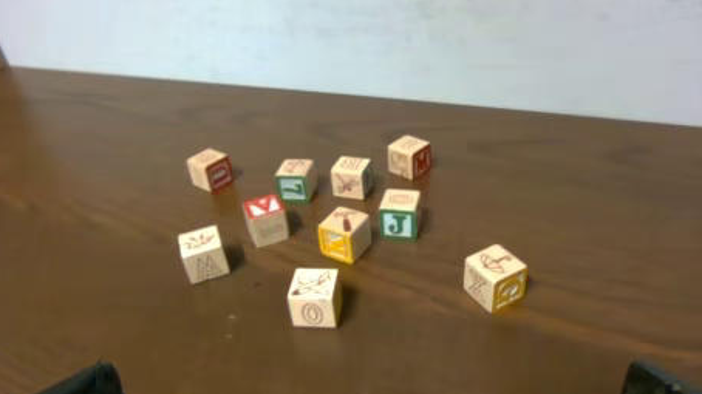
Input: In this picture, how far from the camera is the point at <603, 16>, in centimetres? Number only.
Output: 51.1
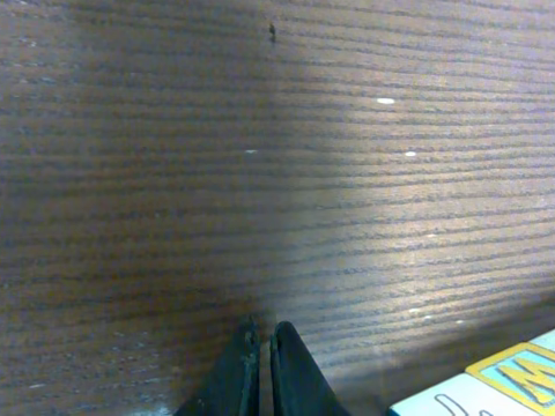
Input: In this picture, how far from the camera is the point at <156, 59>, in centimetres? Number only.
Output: 8.8
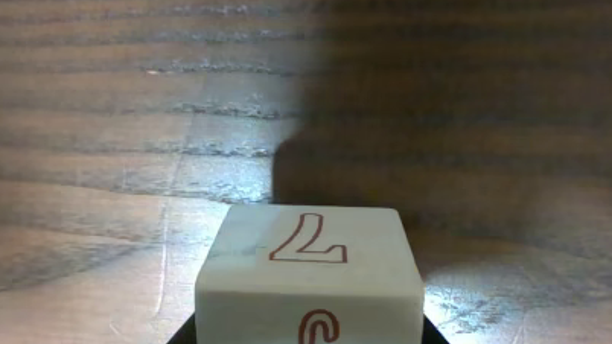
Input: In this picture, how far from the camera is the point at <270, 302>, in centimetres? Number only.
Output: 6.9
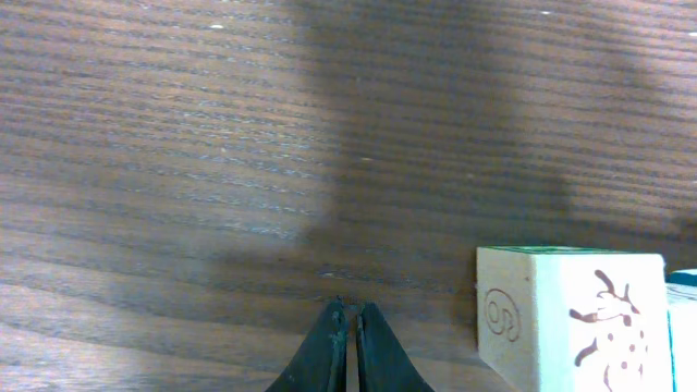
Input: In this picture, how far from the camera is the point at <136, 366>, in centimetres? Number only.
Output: 9.2
